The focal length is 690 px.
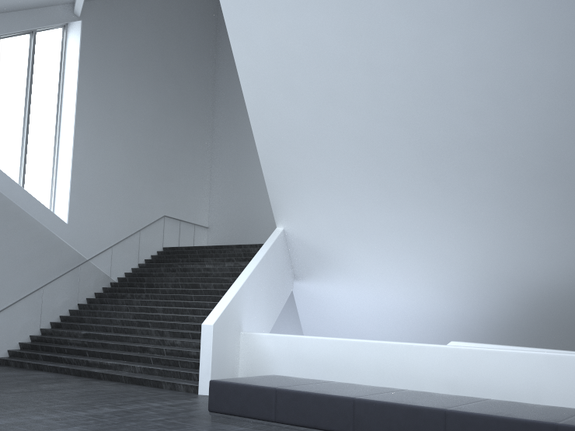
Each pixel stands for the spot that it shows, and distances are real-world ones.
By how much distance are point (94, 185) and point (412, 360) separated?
11823 mm

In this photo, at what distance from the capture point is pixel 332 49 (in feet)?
41.4

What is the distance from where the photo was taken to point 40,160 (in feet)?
61.6

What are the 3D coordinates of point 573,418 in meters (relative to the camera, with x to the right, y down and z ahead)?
(2.95, 2.11, 7.18)

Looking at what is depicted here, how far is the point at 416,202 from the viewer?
1429cm

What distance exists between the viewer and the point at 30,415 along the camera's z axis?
928 cm

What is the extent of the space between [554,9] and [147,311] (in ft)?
39.1

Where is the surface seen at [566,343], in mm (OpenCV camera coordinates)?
(5907, 2725, 14772)

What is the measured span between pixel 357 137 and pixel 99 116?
9597 millimetres

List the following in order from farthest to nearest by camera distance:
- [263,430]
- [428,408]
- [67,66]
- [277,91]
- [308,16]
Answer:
[67,66]
[277,91]
[308,16]
[263,430]
[428,408]

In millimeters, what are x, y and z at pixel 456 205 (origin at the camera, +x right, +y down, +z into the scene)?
(3315, -195, 13673)

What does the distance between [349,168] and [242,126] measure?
40.6 feet

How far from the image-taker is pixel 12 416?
909 cm

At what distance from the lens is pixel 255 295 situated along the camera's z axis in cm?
1532

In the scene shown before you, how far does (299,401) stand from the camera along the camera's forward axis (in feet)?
28.1

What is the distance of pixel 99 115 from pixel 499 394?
14214 mm

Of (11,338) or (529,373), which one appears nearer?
(529,373)

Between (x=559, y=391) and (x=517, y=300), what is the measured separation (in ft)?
14.6

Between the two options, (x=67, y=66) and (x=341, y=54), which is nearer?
(x=341, y=54)

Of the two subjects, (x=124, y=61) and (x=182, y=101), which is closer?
(x=124, y=61)

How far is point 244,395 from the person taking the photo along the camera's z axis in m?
9.09

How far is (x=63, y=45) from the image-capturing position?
19.7 m

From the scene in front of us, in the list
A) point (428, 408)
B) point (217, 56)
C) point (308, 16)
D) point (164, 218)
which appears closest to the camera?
point (428, 408)
